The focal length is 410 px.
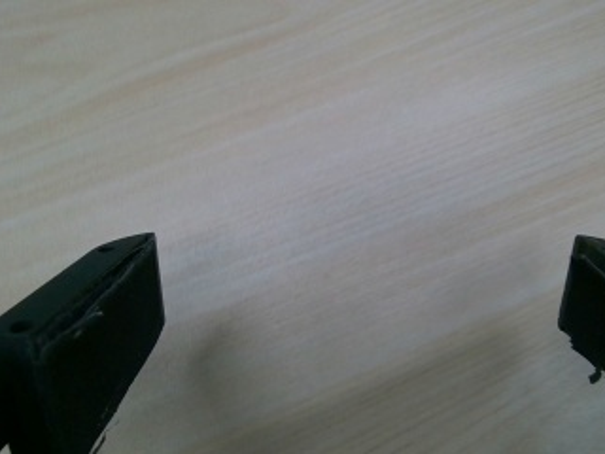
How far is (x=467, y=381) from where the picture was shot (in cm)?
10.4

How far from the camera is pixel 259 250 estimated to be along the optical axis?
0.124 m

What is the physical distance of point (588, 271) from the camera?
0.253ft

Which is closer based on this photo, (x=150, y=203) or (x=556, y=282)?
(x=556, y=282)

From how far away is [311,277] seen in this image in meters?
0.120

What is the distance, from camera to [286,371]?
0.111 metres

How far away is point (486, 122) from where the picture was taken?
13.3cm

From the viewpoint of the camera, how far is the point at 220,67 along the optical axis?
0.150 metres

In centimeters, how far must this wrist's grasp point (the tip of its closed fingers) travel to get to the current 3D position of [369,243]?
1.0

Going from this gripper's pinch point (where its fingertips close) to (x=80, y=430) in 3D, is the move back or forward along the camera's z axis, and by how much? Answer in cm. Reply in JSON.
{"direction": "back", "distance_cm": 4.6}

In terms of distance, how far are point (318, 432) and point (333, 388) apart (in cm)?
1.1

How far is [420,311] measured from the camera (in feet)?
0.372

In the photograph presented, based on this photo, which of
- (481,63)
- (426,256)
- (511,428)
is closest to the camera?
(511,428)

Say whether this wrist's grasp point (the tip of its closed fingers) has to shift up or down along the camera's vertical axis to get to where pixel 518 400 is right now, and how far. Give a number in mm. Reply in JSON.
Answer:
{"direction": "down", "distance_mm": 36}

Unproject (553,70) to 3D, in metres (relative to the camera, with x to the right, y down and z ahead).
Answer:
(0.087, -0.054, 0.137)

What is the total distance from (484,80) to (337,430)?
0.397 feet

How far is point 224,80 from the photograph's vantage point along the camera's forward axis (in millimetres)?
148

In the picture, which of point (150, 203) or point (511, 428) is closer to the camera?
point (511, 428)

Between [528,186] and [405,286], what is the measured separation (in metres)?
0.051

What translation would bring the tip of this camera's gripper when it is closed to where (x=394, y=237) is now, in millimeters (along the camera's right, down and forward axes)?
(12, -4, 9)

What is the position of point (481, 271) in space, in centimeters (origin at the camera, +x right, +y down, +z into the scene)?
(5.2, 1.3, 11.6)

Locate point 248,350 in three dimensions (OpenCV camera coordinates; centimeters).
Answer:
(-1.5, 3.4, 11.4)

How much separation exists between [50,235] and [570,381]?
0.509 ft

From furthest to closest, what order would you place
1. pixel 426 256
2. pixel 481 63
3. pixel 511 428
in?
1. pixel 481 63
2. pixel 426 256
3. pixel 511 428

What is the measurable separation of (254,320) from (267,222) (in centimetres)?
3.0

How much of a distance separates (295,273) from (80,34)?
12.7 centimetres
